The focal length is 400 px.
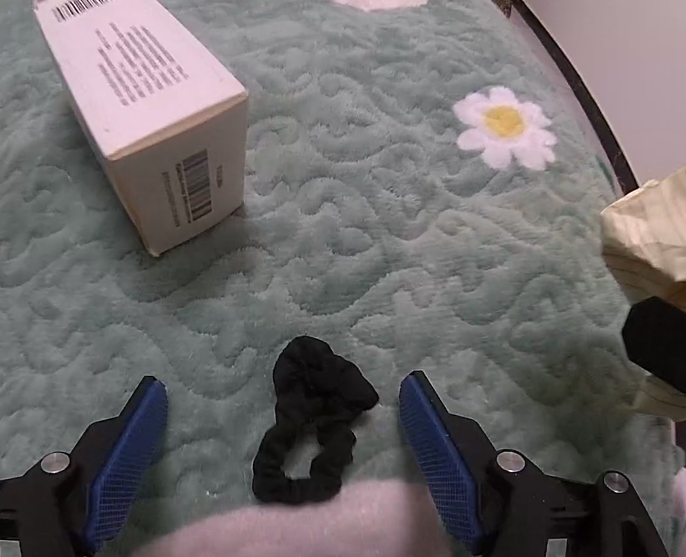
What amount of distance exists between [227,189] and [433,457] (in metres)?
0.105

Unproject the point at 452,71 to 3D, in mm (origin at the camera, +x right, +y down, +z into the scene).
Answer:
(72, -127, 218)

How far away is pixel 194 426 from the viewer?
0.111 m

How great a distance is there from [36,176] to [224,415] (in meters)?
0.134

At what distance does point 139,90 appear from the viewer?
3.52 inches

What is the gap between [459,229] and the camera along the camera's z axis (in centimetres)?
16.3

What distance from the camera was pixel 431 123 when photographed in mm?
191

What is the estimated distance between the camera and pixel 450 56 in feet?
0.743

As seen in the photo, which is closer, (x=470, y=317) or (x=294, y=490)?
(x=294, y=490)

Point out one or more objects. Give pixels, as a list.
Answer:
- black hair tie [312, 437]

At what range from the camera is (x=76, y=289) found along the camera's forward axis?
0.122m

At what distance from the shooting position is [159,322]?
0.124 m

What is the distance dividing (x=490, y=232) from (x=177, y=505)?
0.157 meters

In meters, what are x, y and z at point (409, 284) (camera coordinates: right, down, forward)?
(0.025, 0.002, 0.147)

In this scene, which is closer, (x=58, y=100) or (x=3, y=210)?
(x=3, y=210)

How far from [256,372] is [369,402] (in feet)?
0.125

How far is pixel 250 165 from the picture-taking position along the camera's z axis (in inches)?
6.14

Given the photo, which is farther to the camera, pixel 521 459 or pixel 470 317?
pixel 470 317
